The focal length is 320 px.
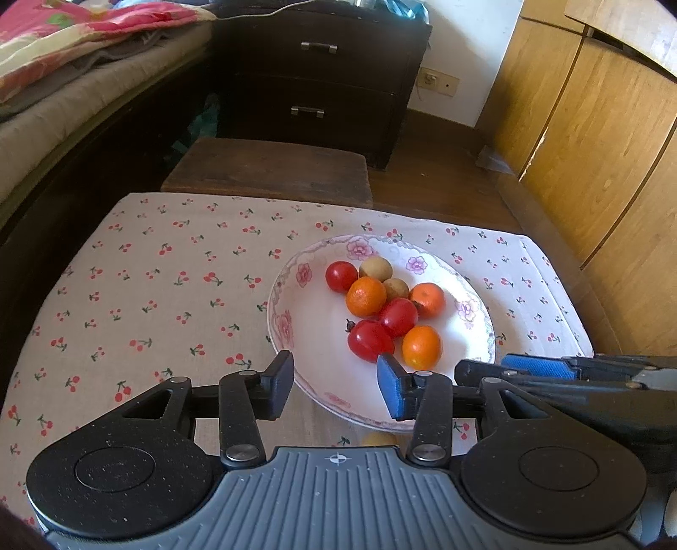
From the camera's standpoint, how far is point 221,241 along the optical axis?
0.310m

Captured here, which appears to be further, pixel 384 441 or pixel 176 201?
pixel 176 201

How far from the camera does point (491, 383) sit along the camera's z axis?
95 millimetres

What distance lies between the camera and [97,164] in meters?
0.309

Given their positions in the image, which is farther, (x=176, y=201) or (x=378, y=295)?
(x=176, y=201)

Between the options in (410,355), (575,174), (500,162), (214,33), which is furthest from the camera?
(500,162)

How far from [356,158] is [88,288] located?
1.350 ft

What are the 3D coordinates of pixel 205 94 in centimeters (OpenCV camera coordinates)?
(-34.3, -49.6, 65.9)

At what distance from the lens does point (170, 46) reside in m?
0.412

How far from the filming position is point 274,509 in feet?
0.146

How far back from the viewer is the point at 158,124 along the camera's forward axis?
46.9 cm

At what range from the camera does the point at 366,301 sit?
0.248m

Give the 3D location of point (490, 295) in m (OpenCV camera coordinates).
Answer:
(0.169, 0.010, 0.323)

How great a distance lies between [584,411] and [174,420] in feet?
0.394

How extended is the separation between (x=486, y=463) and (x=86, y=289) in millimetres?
319

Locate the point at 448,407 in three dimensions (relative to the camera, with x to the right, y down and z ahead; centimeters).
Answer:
(3.1, 3.3, 8.0)

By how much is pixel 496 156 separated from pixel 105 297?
4.234 feet

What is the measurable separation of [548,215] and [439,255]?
2.352 ft

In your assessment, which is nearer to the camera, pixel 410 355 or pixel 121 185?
pixel 410 355

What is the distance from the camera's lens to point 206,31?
1.790 feet

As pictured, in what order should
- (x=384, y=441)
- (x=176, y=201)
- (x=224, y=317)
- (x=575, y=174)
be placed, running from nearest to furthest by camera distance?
(x=384, y=441), (x=224, y=317), (x=176, y=201), (x=575, y=174)

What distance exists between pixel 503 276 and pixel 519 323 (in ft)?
0.226

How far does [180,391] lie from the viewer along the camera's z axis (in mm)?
83
